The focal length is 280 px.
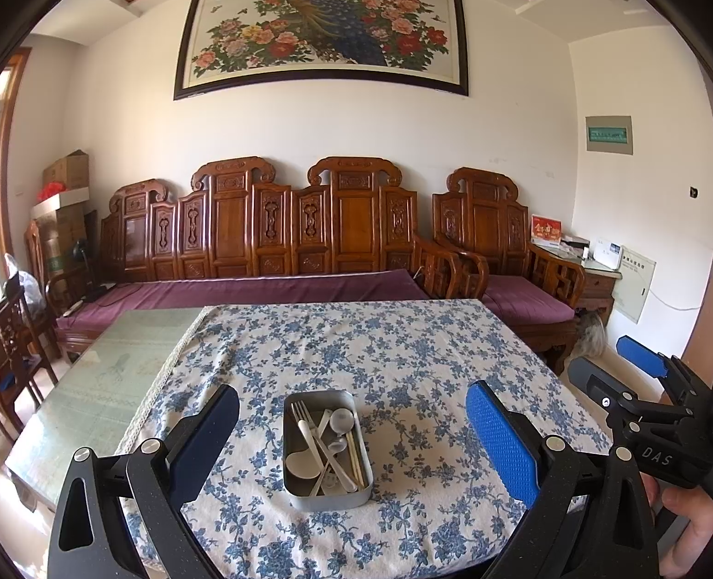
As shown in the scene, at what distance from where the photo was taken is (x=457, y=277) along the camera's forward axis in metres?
1.05

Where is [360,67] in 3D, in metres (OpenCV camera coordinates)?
(0.029, -1.296, 1.273)

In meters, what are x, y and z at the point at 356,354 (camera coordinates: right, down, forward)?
(0.000, 0.159, 0.679)

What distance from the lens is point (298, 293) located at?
1.29 metres

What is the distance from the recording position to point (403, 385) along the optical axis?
1.888 ft

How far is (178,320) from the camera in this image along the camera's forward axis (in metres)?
0.80

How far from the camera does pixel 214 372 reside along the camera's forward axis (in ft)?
1.87

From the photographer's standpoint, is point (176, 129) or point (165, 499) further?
point (176, 129)

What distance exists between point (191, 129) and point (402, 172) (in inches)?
51.59

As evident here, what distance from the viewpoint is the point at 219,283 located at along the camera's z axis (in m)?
1.40

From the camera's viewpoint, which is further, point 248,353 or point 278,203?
point 278,203

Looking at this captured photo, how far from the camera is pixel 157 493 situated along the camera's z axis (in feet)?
0.14

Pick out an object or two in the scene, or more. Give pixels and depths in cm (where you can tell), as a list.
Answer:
- grey metal tray (327, 491)
- glass-topped table (95, 379)
- armchair (505, 268): 164.5 cm
- white fork (303, 420): 41.2 cm
- carved wooden sofa (261, 250): 150.4 cm
- blue-flowered cloth (400, 361): 65.8 cm

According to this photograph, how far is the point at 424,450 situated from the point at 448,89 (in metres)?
1.83

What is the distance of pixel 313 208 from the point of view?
1.50 meters

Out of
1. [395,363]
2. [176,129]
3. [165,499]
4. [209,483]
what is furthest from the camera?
[176,129]

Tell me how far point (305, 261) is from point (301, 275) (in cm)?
8.2

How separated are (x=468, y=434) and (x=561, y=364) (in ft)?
4.19
